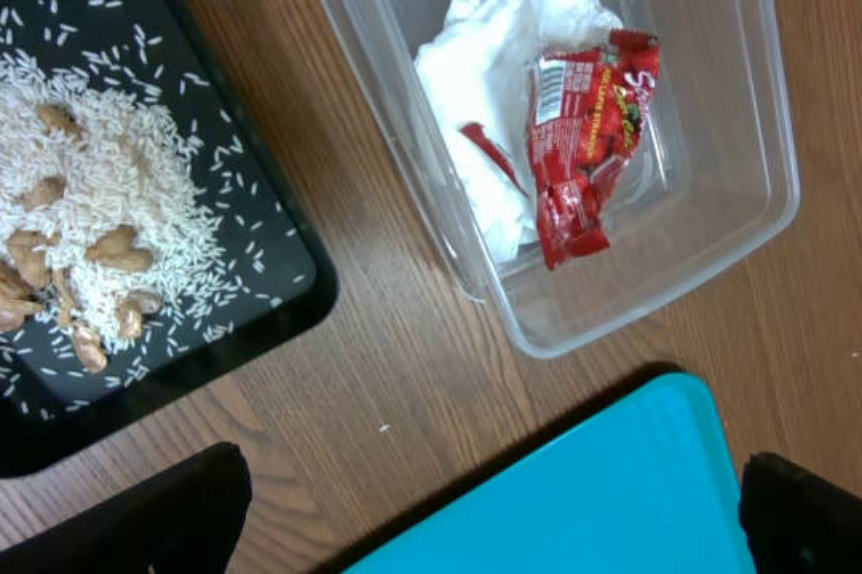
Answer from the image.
How far must the end effector move forward until its tips are level with the black tray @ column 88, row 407? -> 15cm
Looking through the gripper camera, what's the vertical distance between the gripper's aim line and the small red snack wrapper @ column 593, row 85? -> Up: 5cm
Is the small red snack wrapper @ column 593, row 85 on the gripper's right or left side? -> Right
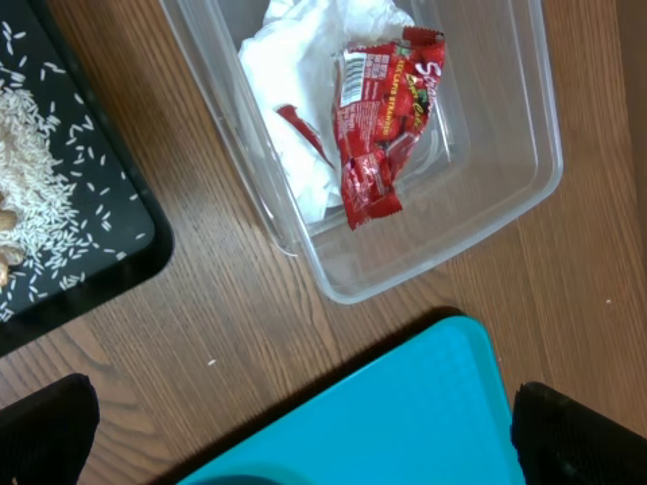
How far must the end effector move forward until its tips are level with the small red snack wrapper @ column 390, row 73? -> 22cm
Looking through the gripper camera, what's the vertical distance between the gripper's aim line and the small red snack wrapper @ column 390, row 73? -> Up: 5cm
Is the small red snack wrapper @ column 390, row 73 on the gripper's right or left side? -> Right
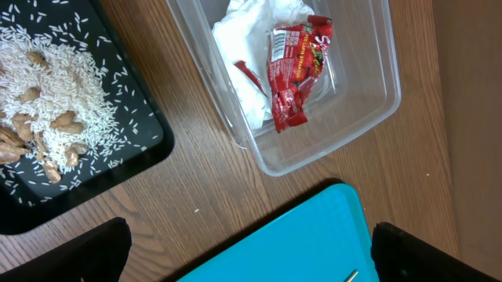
How far must the end effector move forward until its tips are level with the small red snack wrapper @ column 300, row 41? -> 22cm
Looking through the gripper camera, what's the vertical distance between the gripper's aim line and the small red snack wrapper @ column 300, row 41? -> Up: 5cm
Is the small red snack wrapper @ column 300, row 41 on the gripper's right or left side? -> Right
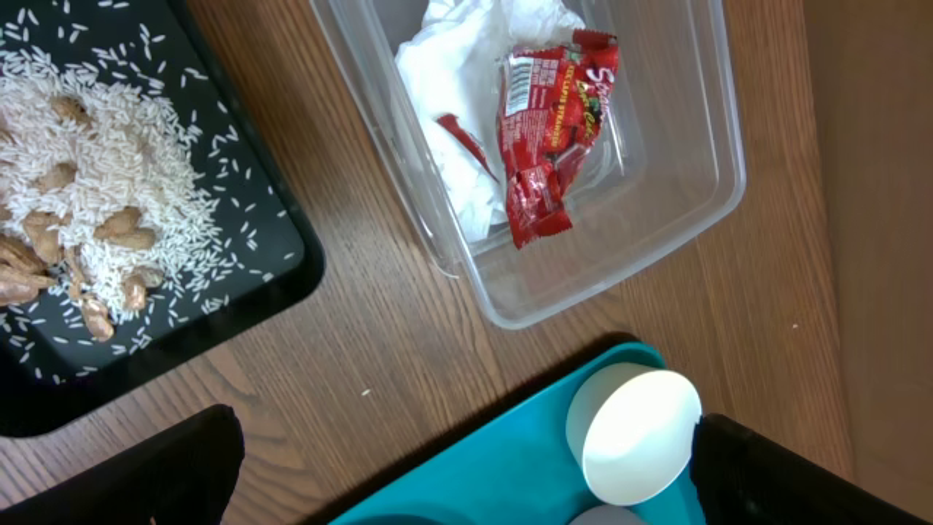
How far must the end effector move forward until its tips are level with the cup @ column 633, row 416? -> 22cm
Looking through the gripper camera, what's the vertical distance between the gripper's aim line and the small red snack wrapper @ column 559, row 80? -> Up: 5cm
Is the black tray @ column 89, row 372 on the gripper's right or left side? -> Left
